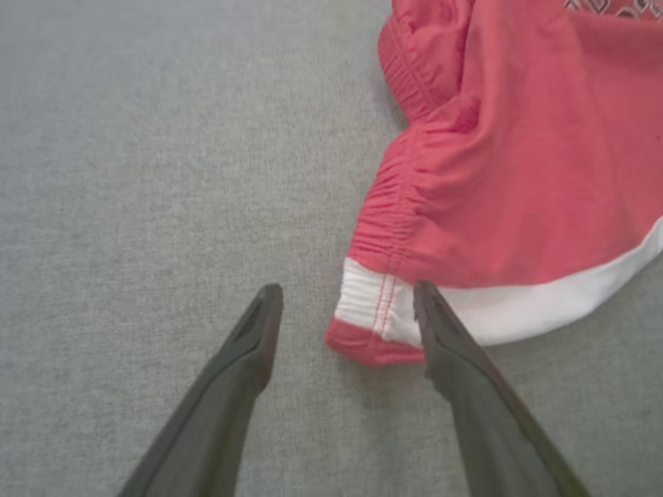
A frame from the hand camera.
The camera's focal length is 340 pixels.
The straight-line distance between the spot at column 146, row 373 and the garment @ column 527, row 172 is 17.3 cm.
Of the garment @ column 527, row 172 and the spot at column 253, row 34, the one with the larger depth is the spot at column 253, row 34.
Looking through the camera, the spot at column 438, row 324 is about 8.3 cm away.
Comparing the spot at column 407, row 184 with the spot at column 81, row 21, the nearer to the camera is the spot at column 407, row 184.
